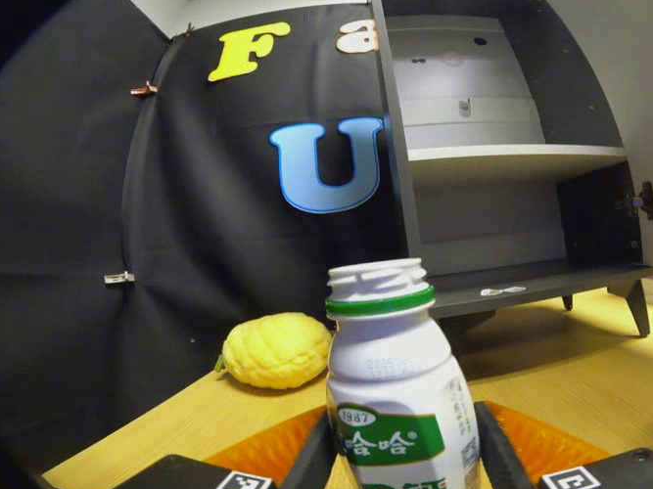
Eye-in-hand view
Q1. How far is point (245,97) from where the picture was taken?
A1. 873 mm

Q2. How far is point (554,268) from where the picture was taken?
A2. 434 mm

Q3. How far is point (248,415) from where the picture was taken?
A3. 375 mm

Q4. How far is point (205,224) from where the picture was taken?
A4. 863 mm

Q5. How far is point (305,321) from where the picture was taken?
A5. 505 mm

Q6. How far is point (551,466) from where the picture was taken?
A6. 55 mm

